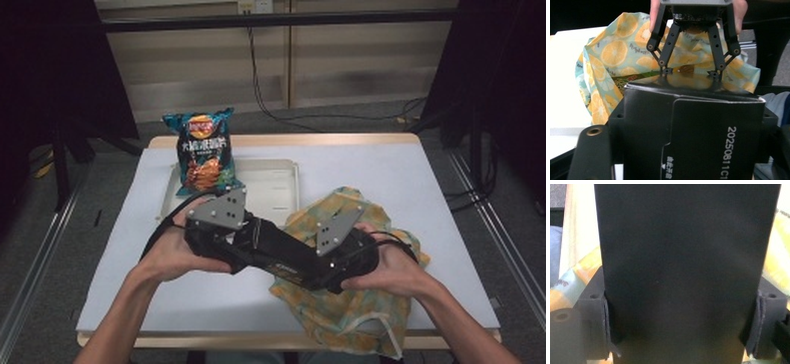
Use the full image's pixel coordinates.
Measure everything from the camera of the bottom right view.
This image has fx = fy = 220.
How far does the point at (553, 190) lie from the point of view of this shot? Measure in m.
Close to 1.01 metres.

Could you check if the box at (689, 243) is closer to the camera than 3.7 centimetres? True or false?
False

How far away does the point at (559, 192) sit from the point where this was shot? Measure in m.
Estimated at 1.01 metres.

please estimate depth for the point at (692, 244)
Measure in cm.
Its depth is about 7 centimetres.

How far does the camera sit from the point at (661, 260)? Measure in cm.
It's about 7 centimetres away.

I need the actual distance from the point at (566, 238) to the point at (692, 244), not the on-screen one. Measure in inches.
Around 8 inches, point to point.

